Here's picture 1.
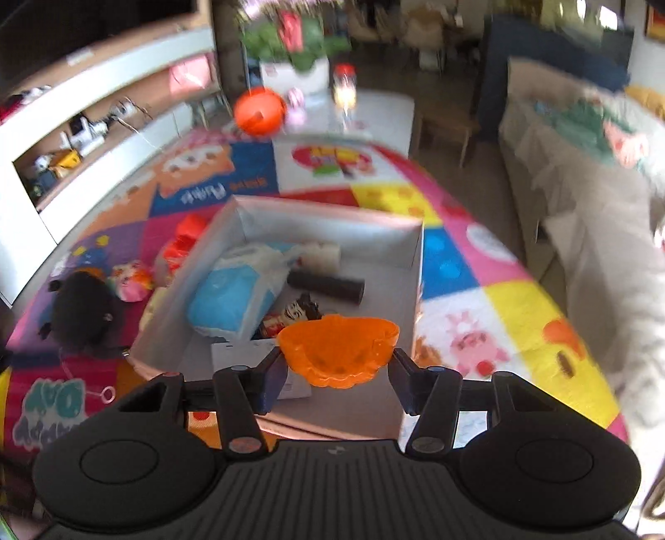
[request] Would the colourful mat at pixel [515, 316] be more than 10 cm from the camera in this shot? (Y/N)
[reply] Y
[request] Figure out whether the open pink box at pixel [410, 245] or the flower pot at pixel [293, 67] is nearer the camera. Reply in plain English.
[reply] Of the open pink box at pixel [410, 245] and the flower pot at pixel [293, 67], the one nearer the lens is the open pink box.
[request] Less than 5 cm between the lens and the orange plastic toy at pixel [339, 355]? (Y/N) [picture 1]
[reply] N
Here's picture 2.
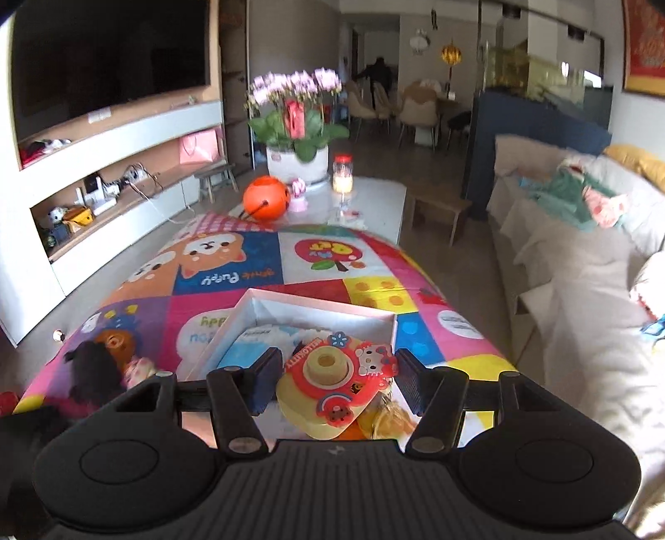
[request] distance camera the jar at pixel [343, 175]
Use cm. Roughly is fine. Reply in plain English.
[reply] The jar at pixel [343, 175] sits 115 cm from the camera.
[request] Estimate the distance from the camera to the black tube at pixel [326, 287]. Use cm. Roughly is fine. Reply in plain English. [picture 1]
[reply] From the lens, the black tube at pixel [326, 287] is about 29 cm away.
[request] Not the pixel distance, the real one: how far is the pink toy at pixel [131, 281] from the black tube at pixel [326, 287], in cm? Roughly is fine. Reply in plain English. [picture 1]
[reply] The actual distance between the pink toy at pixel [131, 281] and the black tube at pixel [326, 287] is close to 21 cm.
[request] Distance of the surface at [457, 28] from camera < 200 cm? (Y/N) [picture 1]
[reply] N
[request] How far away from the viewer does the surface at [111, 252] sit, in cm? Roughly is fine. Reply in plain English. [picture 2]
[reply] The surface at [111, 252] is at a depth of 148 cm.
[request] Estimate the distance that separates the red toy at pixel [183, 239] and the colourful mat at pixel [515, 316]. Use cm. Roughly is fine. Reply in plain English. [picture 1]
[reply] The 3D distance between the red toy at pixel [183, 239] and the colourful mat at pixel [515, 316] comes to 35 cm.
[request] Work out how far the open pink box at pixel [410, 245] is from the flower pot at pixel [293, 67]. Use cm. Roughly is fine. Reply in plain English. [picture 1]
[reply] The real-world distance between the open pink box at pixel [410, 245] and the flower pot at pixel [293, 67] is approximately 90 cm.
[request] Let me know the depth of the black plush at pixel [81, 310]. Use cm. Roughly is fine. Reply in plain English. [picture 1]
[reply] The z-distance from the camera to the black plush at pixel [81, 310] is 22 cm.
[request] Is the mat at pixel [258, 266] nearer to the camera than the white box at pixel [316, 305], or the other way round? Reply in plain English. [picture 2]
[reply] In the depth comparison of the white box at pixel [316, 305] and the mat at pixel [258, 266], the closer one is the white box.
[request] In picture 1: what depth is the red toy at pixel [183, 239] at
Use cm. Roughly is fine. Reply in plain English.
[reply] The distance between the lens and the red toy at pixel [183, 239] is 29 cm.
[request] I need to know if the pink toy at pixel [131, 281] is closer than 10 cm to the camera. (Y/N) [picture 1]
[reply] N
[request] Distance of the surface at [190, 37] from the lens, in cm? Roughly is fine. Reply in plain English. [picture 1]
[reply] Along the camera's viewing axis, the surface at [190, 37] is 149 cm out.
